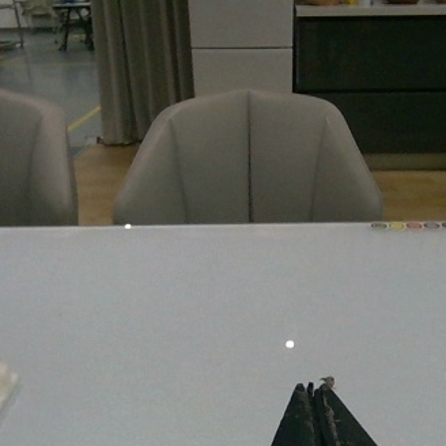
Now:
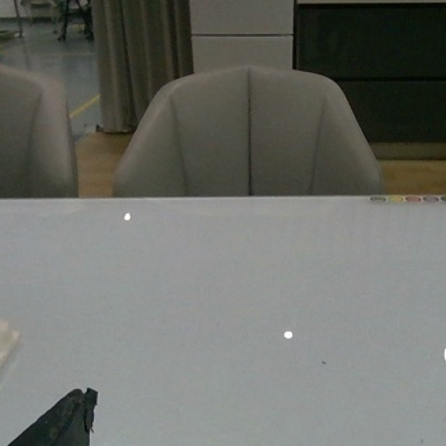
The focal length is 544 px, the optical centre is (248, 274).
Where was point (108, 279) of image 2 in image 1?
[107, 314]
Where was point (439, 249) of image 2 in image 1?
[440, 280]
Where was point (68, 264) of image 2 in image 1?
[67, 298]
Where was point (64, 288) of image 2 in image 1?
[63, 325]
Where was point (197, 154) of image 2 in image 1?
[197, 178]
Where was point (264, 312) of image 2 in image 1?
[264, 350]
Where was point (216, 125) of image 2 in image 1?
[216, 150]
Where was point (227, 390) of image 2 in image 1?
[227, 437]
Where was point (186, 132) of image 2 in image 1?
[186, 157]
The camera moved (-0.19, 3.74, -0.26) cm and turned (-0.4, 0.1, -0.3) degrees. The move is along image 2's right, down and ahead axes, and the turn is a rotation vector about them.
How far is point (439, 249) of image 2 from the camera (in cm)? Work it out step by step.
Same point in image 1: (440, 280)
Lens distortion: small
Corrected for the turn = (440, 280) rotated by (0.4, -0.1, 0.3) degrees = (439, 277)
Shift in y = 277 - 249 = 28 px
Pixels from centre = 277 - 274 = 3 px
Depth = (focal length * move down - pixels from centre * move ahead) / shift = (544 * 3.74 - 3 * (-0.26)) / 28 = (2034.56 - (-0.78)) / 28 = 2035.34 / 28 = 72.7 cm
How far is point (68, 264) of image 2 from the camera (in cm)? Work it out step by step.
Same point in image 1: (67, 298)
Lens distortion: small
Corrected for the turn = (67, 298) rotated by (0.4, -0.1, 0.3) degrees = (66, 293)
Shift in y = 293 - 264 = 29 px
Pixels from centre = 293 - 274 = 19 px
Depth = (focal length * move down - pixels from centre * move ahead) / shift = (544 * 3.74 - 19 * (-0.26)) / 29 = (2034.56 - (-4.94)) / 29 = 2039.5 / 29 = 70.3 cm
